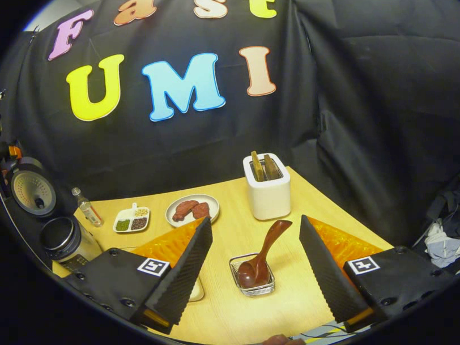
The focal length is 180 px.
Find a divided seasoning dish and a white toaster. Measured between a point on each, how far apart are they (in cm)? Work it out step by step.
Divided seasoning dish: pixel (132, 218), depth ≈ 52.2 cm
White toaster: pixel (266, 187), depth ≈ 46.7 cm
Difference in the image plane ≈ 52.2 cm
Depth difference = 52.2 - 46.7 = 5.5 cm
Total distance = √(difference in the image plane² + depth difference²) = √(52.2² + 5.5²) = 52.5 cm
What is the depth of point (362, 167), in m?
0.831
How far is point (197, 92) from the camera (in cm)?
79.6
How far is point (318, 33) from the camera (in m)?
0.898
